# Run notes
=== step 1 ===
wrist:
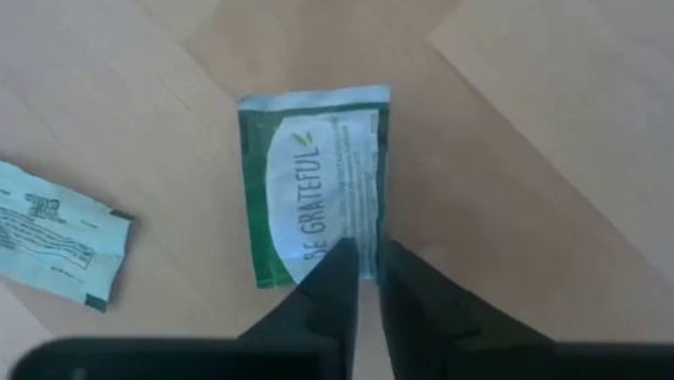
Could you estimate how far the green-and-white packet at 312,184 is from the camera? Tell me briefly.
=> Close to 0.101 m.
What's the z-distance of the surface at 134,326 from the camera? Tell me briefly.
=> About 0.114 m.
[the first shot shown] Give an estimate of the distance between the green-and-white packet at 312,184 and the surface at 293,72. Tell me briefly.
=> 0.030 m
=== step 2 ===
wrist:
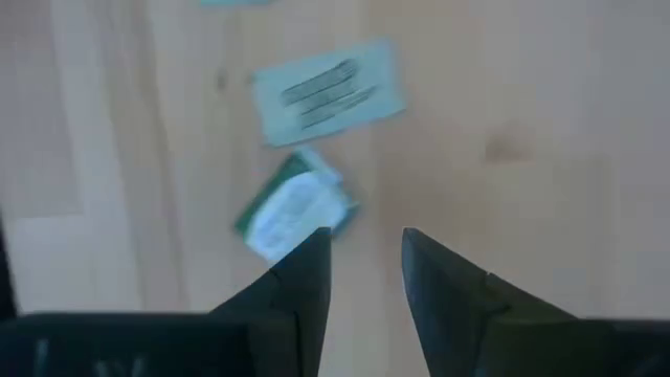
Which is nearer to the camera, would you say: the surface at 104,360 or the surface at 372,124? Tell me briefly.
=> That's the surface at 104,360.
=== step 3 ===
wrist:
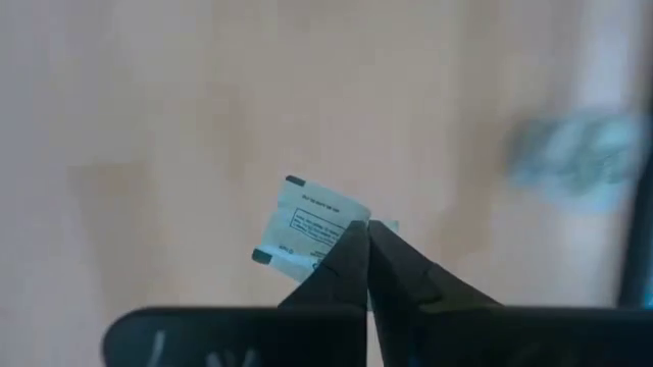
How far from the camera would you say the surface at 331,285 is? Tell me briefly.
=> It's about 0.061 m away.
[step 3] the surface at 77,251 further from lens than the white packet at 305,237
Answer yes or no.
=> yes
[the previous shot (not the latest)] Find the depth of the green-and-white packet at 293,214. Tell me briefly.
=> 0.152 m or so.
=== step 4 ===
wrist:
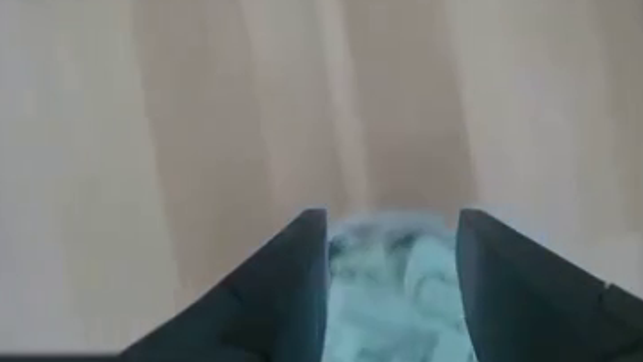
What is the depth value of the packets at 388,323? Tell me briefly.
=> 0.207 m from the camera.
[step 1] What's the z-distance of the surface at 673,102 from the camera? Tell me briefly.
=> 0.095 m.
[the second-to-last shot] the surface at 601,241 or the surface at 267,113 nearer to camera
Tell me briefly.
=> It looks like the surface at 267,113 is nearer.
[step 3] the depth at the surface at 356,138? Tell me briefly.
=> Around 0.245 m.
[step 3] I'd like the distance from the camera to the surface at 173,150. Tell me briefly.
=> Somewhere near 0.208 m.
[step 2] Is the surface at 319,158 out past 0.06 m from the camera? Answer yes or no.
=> yes
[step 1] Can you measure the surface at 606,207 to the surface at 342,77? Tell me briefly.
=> Close to 0.073 m.
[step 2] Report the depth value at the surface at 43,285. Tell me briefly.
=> Somewhere near 0.169 m.
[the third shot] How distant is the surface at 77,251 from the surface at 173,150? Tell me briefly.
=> Estimated: 0.087 m.
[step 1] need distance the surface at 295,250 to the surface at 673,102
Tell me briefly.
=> Just about 0.098 m.
